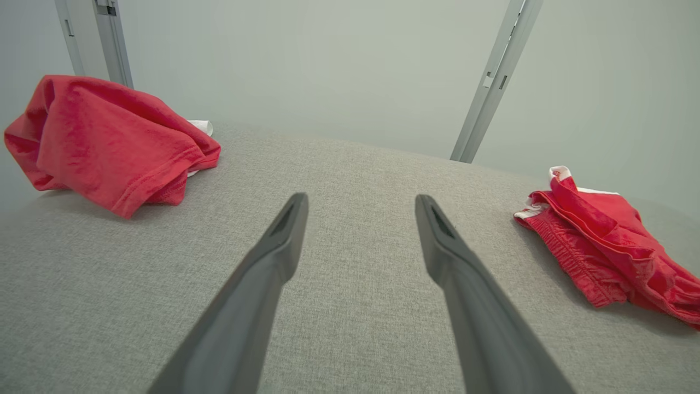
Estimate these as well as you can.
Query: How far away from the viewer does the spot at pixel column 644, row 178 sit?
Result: Around 77.5 centimetres.
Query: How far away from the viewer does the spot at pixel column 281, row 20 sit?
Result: Around 64.9 centimetres.
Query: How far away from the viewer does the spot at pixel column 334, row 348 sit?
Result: Around 18.3 centimetres.
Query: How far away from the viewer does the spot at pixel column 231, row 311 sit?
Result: Around 6.2 centimetres.
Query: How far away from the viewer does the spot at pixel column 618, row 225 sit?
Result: Around 24.5 centimetres.
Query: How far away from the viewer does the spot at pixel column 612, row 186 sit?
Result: Around 80.0 centimetres.
